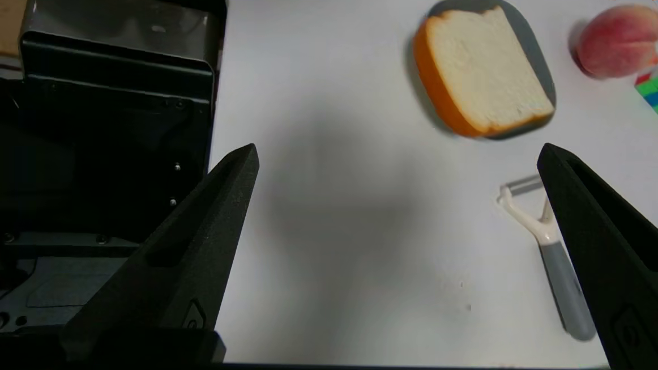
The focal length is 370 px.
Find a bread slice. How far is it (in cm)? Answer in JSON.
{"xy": [479, 80], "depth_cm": 30.7}
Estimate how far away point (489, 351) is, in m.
0.30
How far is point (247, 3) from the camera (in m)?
0.28
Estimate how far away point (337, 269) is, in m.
0.26
